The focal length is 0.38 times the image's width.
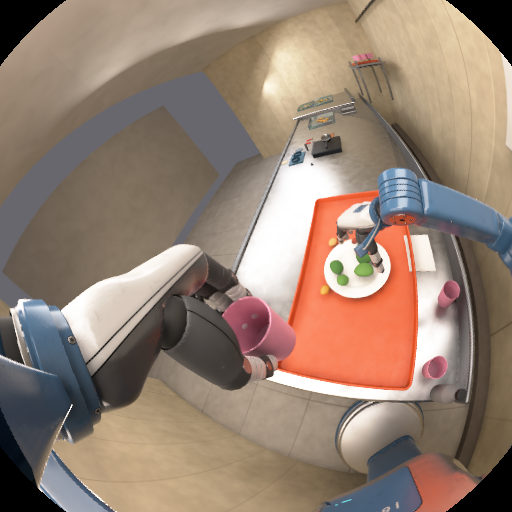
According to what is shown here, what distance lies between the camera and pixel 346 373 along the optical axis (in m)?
0.500

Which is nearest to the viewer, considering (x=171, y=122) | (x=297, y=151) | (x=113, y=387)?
(x=113, y=387)

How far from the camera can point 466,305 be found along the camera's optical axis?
1.033 feet

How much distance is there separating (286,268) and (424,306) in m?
0.636

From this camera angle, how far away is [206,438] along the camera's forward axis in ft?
3.110

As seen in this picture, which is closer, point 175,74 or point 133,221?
point 175,74

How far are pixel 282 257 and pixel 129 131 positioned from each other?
15.404 ft

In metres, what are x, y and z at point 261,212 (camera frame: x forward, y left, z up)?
(1.319, -0.038, 0.304)

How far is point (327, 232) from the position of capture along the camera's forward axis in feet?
2.949

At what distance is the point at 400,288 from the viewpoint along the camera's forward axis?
55.7 cm

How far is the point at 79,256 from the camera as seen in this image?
7.976 ft

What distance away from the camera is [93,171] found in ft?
8.413

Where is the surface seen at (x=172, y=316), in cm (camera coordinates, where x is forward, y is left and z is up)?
(8.9, 4.3, -3.1)

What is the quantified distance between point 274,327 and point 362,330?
1.789 feet

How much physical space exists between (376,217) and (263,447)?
5.908 ft

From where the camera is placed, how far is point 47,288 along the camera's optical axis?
6.049ft

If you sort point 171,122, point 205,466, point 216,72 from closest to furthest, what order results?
point 205,466
point 216,72
point 171,122

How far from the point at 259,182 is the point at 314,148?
2.388 metres

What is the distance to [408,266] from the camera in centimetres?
57.9

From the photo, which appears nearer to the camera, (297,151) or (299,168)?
(299,168)

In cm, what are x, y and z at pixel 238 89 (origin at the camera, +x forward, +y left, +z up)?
(304.1, 37.8, 359.5)

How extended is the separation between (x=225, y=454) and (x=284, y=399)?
663 mm

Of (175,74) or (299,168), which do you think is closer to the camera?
(299,168)
